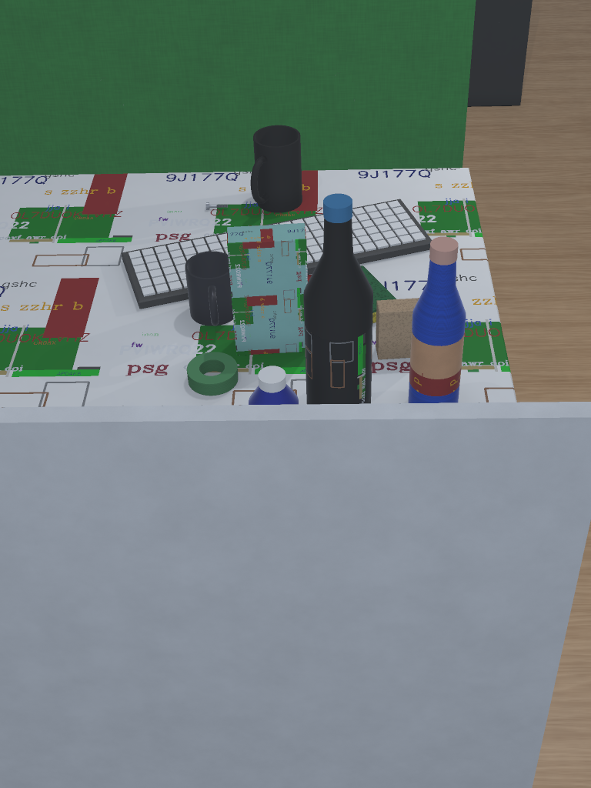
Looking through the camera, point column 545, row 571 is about 1.03 metres away.
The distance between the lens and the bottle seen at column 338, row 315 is 1.15 metres.
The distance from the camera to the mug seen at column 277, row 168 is 1.61 metres.
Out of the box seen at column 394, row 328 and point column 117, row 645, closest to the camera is point column 117, row 645.
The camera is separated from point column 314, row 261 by 1.53 metres.
